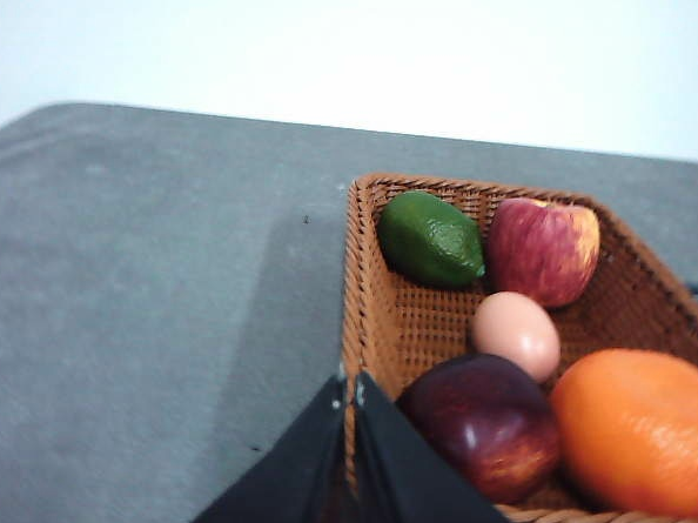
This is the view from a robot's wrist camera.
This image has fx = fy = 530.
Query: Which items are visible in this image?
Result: Basket, avocado, apple, egg, dark purple-red fruit, orange fruit, gripper
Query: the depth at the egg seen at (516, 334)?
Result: The egg seen at (516, 334) sits 28.1 cm from the camera.
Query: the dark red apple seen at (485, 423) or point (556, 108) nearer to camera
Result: Looking at the dark red apple seen at (485, 423) and point (556, 108), what sits nearer the lens is the dark red apple seen at (485, 423).
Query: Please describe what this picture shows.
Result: A brown woven basket holding several fruits and an egg rests on a grey surface, with a dark gripper visible at the bottom of the view.
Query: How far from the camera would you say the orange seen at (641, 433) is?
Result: The camera sees the orange seen at (641, 433) at a depth of 20.5 cm.
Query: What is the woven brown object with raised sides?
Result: A wicker basket
